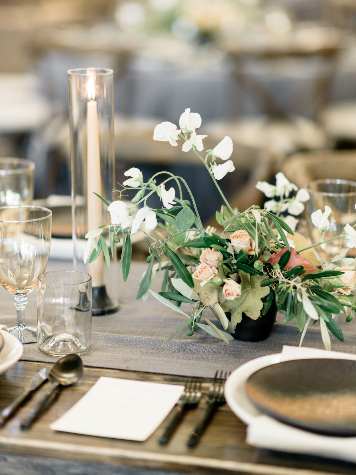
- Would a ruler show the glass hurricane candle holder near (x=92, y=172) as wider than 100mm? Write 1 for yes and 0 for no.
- 0
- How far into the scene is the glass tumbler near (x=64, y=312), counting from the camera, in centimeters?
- 115.3cm
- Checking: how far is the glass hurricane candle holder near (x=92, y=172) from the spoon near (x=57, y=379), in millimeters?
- 381mm
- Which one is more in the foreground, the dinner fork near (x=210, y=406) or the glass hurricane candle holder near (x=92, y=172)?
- the dinner fork
